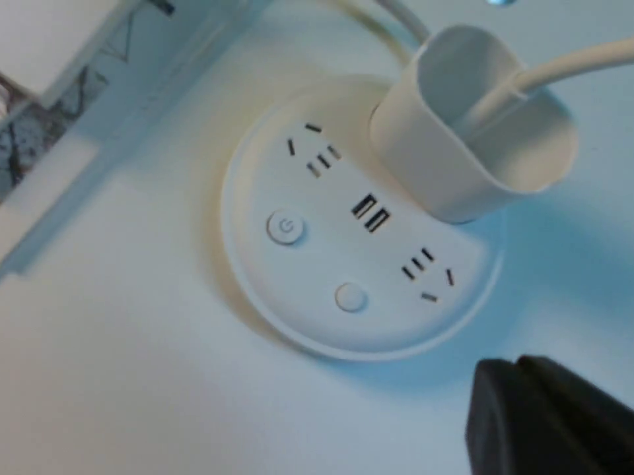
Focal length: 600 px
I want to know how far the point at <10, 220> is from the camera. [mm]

Somewhere near 260 mm.

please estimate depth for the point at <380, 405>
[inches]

Estimated at 11.3 in.

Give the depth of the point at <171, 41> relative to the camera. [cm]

The camera is 28.3 cm from the point at <171, 41>.

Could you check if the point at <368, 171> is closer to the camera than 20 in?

yes

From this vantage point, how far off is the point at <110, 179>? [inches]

The depth is 10.8 in.

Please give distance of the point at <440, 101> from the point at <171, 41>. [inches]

About 5.2 in apart.

